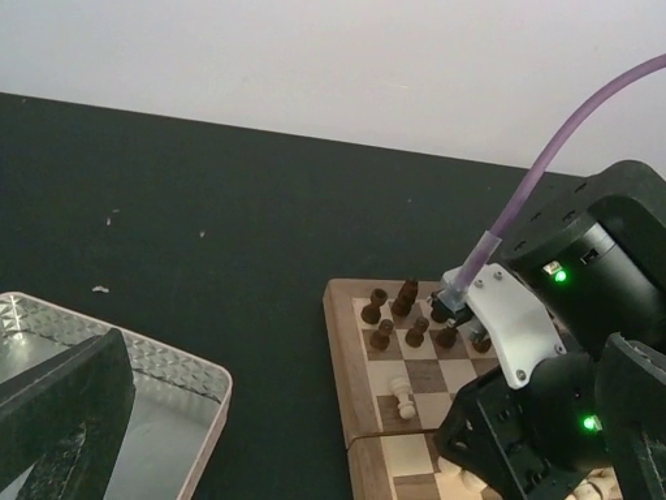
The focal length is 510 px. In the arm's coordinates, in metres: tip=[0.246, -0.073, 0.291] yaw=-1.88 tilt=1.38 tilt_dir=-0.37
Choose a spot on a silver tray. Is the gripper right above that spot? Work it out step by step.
Silver tray: at (184, 392)
Going straight down, the gripper lands: below the image
Error right in the image ≈ -0.060 m
Error up in the image ≈ 0.148 m
Image right, in the arm's axes = (cos(yaw), sin(yaw)) = (cos(-1.88), sin(-1.88)) = (-0.304, -0.953)
Image up, in the arm's axes = (-sin(yaw), cos(yaw)) = (0.953, -0.304)
Move = error right × image right + error up × image up = -0.060 × (-0.304, -0.953) + 0.148 × (0.953, -0.304) = (0.159, 0.012) m
Target = tip + move = (0.246, -0.073) + (0.159, 0.012) = (0.405, -0.061) m
Distance to move = √(0.159² + 0.012²) = 0.159 m
Lined up (within 0.02 m)? 0.159 ≥ 0.02, so no
